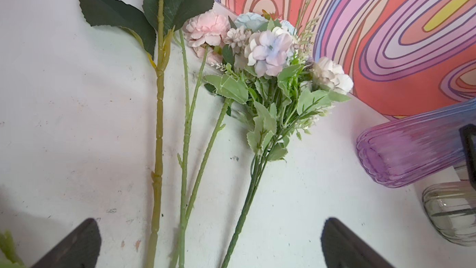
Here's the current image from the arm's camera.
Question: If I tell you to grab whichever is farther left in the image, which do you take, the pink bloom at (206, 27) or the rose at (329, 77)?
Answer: the pink bloom

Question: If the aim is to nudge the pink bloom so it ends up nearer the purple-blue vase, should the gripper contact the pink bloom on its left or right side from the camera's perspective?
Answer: left

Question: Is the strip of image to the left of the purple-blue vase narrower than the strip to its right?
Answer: no

